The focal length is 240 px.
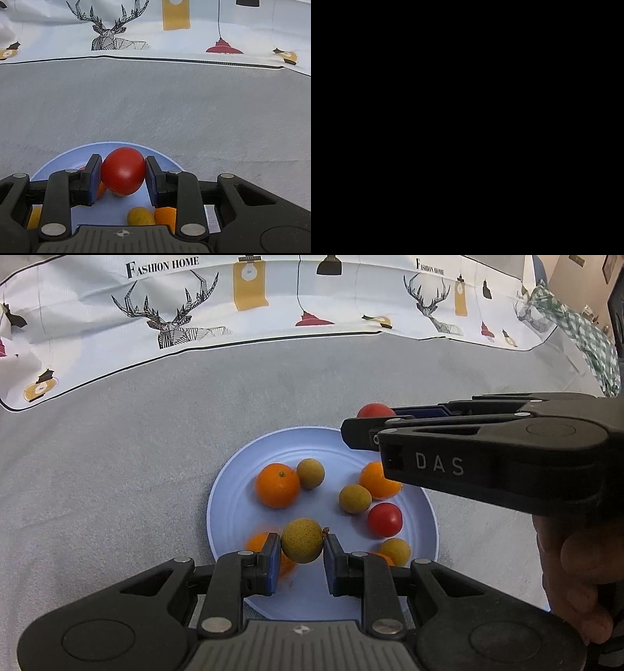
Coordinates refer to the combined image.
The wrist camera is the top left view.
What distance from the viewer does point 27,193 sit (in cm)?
8.3

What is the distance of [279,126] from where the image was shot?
0.329 m

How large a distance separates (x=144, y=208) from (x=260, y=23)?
486mm

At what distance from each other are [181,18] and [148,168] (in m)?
0.457

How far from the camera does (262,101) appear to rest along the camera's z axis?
363 mm

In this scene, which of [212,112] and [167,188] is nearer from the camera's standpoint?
[167,188]

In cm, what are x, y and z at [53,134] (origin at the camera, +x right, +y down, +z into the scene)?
(-14.5, 1.4, 31.5)

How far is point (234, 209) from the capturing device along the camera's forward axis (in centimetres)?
7.1

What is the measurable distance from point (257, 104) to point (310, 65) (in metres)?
0.216

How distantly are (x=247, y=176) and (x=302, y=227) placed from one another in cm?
23.2

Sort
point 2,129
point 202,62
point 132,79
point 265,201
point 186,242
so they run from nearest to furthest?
point 186,242, point 265,201, point 2,129, point 132,79, point 202,62

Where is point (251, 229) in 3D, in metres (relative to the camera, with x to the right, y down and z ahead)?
(0.028, 0.029, 0.059)

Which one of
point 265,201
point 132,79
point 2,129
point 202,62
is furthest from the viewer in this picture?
point 202,62

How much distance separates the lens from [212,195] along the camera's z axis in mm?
96

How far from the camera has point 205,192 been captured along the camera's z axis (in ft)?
0.316

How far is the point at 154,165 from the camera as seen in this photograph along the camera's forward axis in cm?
13.0

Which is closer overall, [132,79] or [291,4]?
[132,79]

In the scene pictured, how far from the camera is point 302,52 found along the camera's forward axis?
456 millimetres

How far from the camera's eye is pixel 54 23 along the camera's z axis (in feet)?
1.618

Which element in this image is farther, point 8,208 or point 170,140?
point 170,140

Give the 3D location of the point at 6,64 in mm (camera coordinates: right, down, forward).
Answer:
(-321, -131, 425)

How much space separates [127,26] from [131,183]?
17.90 inches

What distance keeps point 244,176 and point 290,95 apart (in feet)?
0.656
